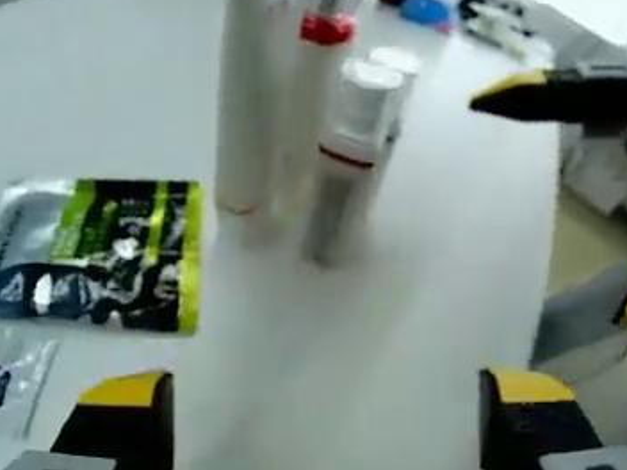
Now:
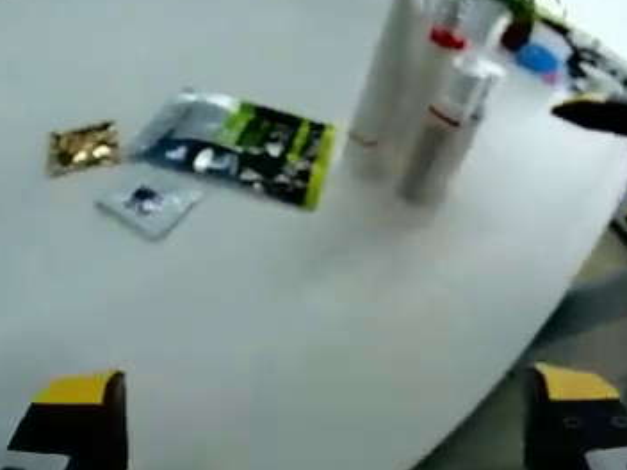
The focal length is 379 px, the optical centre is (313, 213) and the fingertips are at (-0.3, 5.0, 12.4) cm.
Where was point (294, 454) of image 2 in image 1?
out of view
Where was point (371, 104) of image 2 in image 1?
[235, 156]
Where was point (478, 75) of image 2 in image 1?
[385, 84]
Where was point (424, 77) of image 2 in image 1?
[301, 97]
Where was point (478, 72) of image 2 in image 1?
[383, 77]
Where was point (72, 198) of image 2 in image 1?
out of view
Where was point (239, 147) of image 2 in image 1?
[81, 259]
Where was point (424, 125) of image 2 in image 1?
[320, 169]
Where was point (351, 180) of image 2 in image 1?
[239, 253]
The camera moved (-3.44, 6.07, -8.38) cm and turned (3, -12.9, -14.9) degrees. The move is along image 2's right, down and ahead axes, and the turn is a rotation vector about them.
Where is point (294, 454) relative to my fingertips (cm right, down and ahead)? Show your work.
In image 1: out of view, so can't triangulate
Depth ≈ 15.5 cm
Right of the camera ≈ -0.9 cm
Down from the camera ≈ 11.6 cm
Offset = (right, down, depth) - fingertips = (-0.9, 11.6, 15.5) - (-0.3, 5.0, 12.4) = (-0.6, 6.6, 3.1) cm
Is that point where the fingertips would close? no
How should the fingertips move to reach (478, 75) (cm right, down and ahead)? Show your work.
In image 1: (385, 84)
Lens distortion: too large to triangulate
Depth ≈ 22.8 cm
Right of the camera ≈ 11.2 cm
Down from the camera ≈ -9.4 cm
Offset = (right, down, depth) - fingertips = (11.2, -9.4, 22.8) - (-0.3, 5.0, 12.4) = (11.5, -14.4, 10.4) cm
Is that point where the fingertips would close? no
